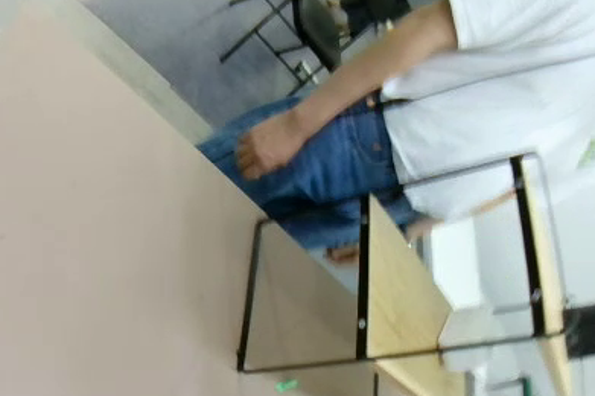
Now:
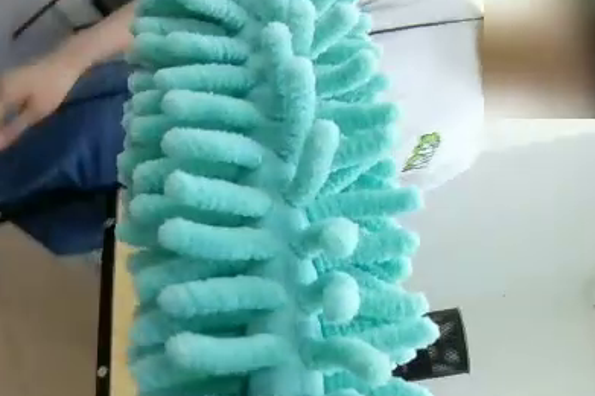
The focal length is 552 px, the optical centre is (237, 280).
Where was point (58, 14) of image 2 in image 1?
[261, 40]
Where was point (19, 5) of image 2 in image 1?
[222, 30]
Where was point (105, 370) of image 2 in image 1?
[364, 323]
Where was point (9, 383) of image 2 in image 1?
[274, 341]
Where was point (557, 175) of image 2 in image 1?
out of view
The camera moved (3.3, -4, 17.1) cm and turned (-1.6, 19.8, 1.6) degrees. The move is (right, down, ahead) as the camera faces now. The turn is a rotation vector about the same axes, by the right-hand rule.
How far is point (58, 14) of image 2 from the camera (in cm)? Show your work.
In image 1: (261, 40)
Lens distortion: too large to triangulate
Estimated depth ≈ 252.3 cm
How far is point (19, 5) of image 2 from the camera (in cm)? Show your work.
In image 1: (222, 30)
Lens distortion: too large to triangulate
Estimated depth ≈ 217.8 cm
